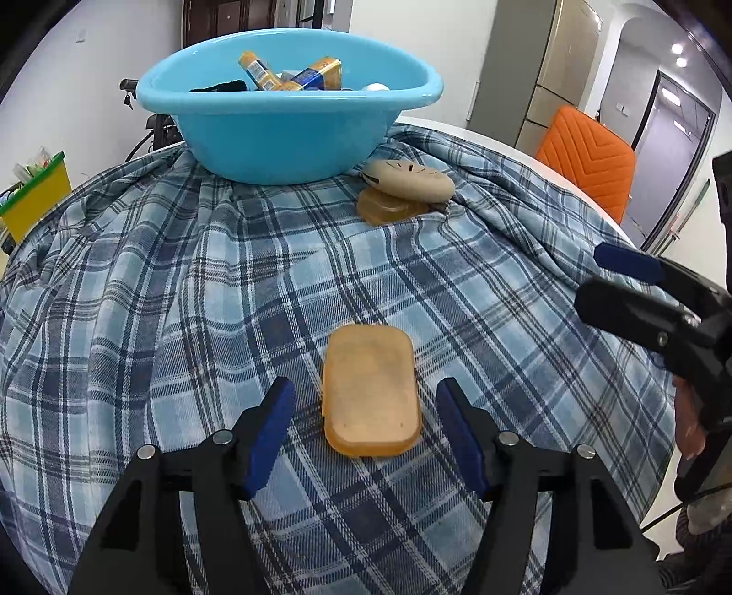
<question>The plaid cloth at pixel (183, 298) needs to end up where the amber rounded-rectangle lid at pixel (369, 388) is; how far left/right, up/down and forward/back should it go by the camera's axes?</question>
<answer>3.9 inches right, 1.5 inches down, 0.6 inches back</answer>
<question>Which 3D move takes the blue basin at pixel (284, 119) to the plaid cloth at pixel (183, 298), stated as camera left/right, up/down and forward/back distances?</question>
<answer>1.7 inches left, 4.8 inches down, 0.9 inches back</answer>
<question>Considering only width, is the amber rounded-rectangle lid at pixel (369, 388) narrow enough to pass between fingers opened to 2.2 inches? Answer yes or no.</question>
<answer>yes</answer>
